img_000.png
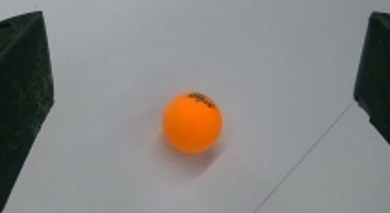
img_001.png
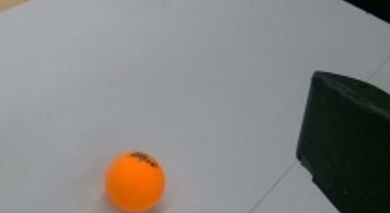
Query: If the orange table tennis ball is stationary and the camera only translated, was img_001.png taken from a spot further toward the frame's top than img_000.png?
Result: yes
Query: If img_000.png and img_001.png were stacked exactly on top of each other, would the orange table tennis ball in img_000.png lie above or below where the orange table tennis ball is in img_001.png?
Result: above
